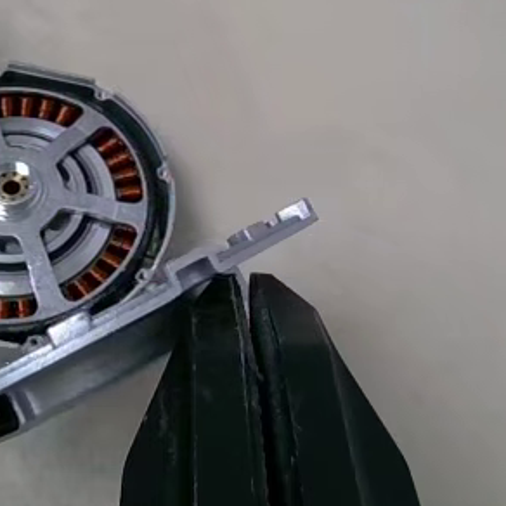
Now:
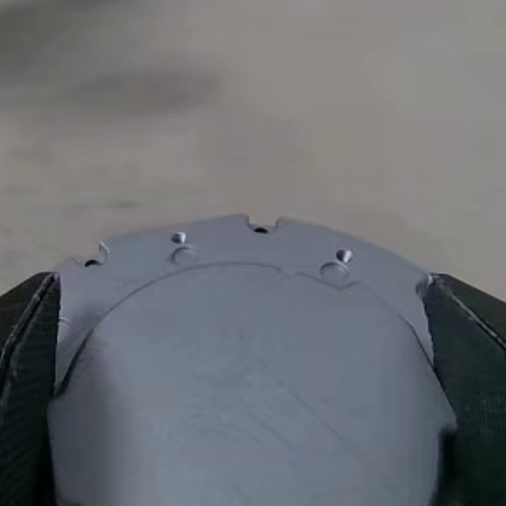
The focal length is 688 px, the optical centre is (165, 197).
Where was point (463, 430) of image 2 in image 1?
on the gripper
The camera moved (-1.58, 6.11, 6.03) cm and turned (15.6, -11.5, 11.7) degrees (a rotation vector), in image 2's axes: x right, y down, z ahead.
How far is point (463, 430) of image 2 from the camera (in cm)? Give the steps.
Match in image 1: it moves with the camera, so can't triangulate
Depth by eye ≈ 8.6 cm
